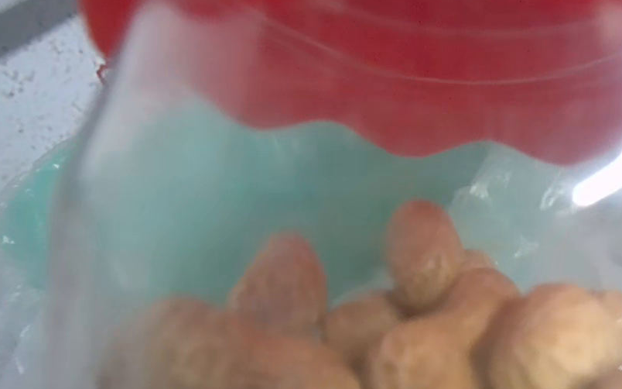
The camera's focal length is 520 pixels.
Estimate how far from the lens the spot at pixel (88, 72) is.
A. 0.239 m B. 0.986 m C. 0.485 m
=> C
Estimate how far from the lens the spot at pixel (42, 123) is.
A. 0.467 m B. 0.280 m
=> A
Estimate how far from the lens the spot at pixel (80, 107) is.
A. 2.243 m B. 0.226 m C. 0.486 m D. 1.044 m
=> C
